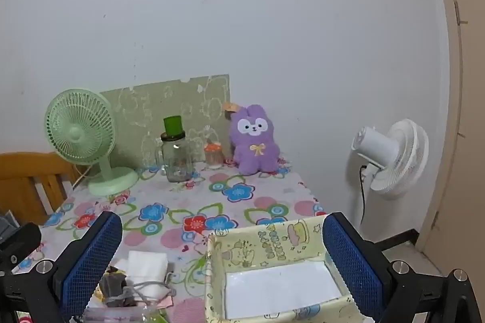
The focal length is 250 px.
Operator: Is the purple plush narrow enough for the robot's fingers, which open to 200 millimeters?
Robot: yes
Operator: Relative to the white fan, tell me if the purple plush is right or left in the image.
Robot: left
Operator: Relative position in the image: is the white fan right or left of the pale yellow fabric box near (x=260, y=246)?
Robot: right
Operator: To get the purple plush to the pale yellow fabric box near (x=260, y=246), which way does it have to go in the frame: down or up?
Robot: down
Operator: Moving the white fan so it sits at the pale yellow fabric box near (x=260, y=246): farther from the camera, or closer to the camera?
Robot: closer
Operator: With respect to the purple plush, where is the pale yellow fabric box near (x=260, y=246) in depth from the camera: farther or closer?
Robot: closer
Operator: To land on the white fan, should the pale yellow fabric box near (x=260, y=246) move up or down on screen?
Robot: up
